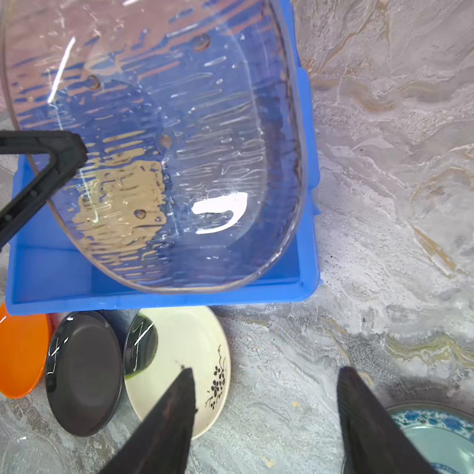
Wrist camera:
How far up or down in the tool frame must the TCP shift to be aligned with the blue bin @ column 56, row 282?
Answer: 12.2 cm down
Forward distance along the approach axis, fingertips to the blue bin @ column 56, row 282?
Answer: 21.9 cm
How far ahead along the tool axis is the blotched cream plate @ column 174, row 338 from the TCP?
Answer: 17.6 cm
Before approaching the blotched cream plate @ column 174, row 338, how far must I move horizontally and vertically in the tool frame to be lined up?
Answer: 11.1 cm left, then 16.8 cm down
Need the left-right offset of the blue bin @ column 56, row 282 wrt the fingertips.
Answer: 27.3 cm left
